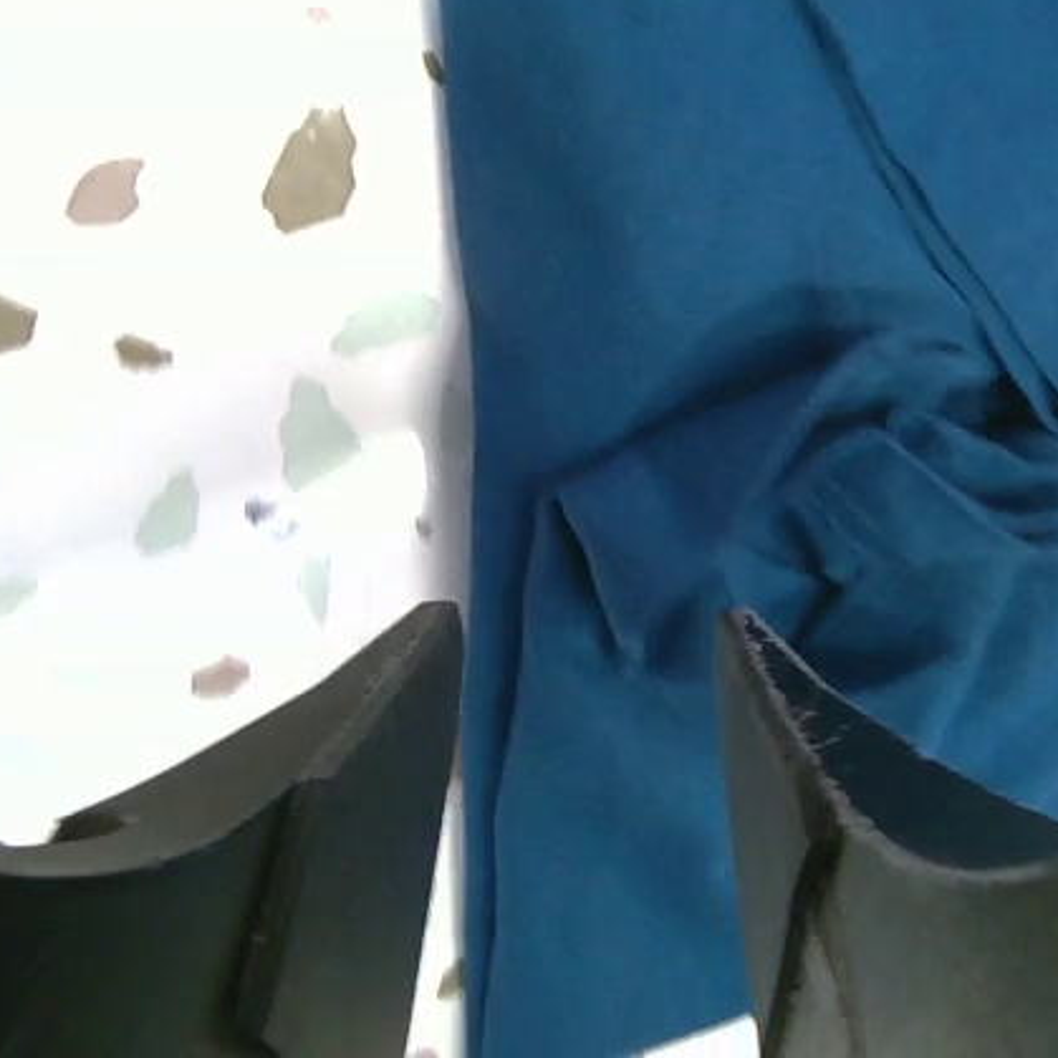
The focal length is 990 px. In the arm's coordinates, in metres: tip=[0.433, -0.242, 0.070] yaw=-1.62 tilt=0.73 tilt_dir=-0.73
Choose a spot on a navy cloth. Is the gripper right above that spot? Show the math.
Navy cloth: pixel (806, 112)
Spot straight below the gripper: (468, 522)
Gap right in the image ≈ 0.076 m
Gap up in the image ≈ 0.077 m
Image right, in the arm's axes = (cos(yaw), sin(yaw)) = (cos(-1.62), sin(-1.62)) = (-0.049, -0.999)
Image up, in the arm's axes = (-sin(yaw), cos(yaw)) = (0.999, -0.049)
Move = gap right × image right + gap up × image up = 0.076 × (-0.049, -0.999) + 0.077 × (0.999, -0.049) = (0.073, -0.080) m
Goal = tip + move = (0.433, -0.242) + (0.073, -0.080) = (0.506, -0.322) m
Length of the move = √(0.073² + (-0.080)²) = 0.108 m
Lined up (within 0.02 m)? 0.108 ≥ 0.02, so no
